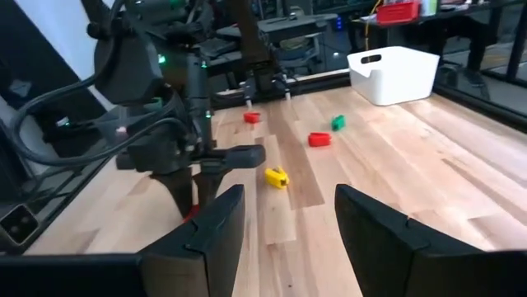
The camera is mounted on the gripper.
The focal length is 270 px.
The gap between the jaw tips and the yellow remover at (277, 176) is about 271 millimeters.
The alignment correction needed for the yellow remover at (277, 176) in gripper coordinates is 2 millimeters right and 115 millimeters down.
